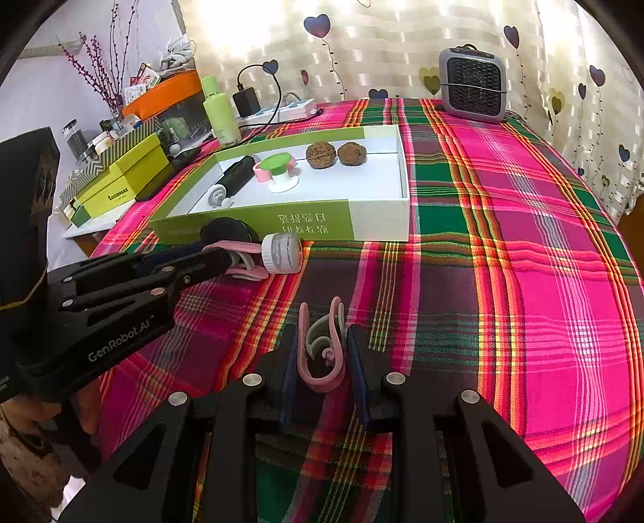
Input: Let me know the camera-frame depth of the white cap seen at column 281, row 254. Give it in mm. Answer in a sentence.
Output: Seen from the camera, the white cap seen at column 281, row 254 lies at a depth of 150 millimeters.
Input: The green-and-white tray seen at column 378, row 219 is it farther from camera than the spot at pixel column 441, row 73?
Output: no
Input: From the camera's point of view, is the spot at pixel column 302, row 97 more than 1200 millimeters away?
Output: no
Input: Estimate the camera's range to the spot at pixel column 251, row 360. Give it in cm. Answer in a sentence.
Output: In this image, the depth of the spot at pixel column 251, row 360 is roughly 13 centimeters.
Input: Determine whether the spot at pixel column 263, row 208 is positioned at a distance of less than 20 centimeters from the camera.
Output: yes
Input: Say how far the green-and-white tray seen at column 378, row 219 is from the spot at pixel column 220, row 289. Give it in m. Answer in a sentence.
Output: The direct distance between the green-and-white tray seen at column 378, row 219 and the spot at pixel column 220, row 289 works out to 0.12 meters.
